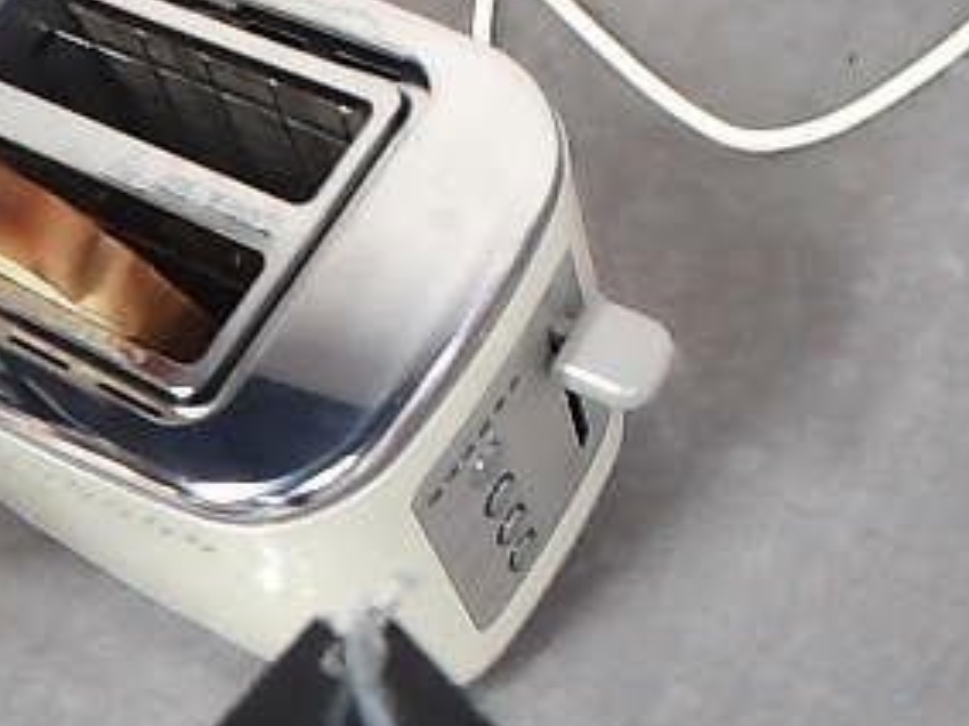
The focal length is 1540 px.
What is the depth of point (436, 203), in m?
0.39
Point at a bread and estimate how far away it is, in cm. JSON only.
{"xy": [11, 231], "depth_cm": 35.4}
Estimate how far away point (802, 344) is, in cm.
54.3
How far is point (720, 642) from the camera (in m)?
0.50
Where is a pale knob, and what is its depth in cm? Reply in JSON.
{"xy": [611, 354], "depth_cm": 40.7}
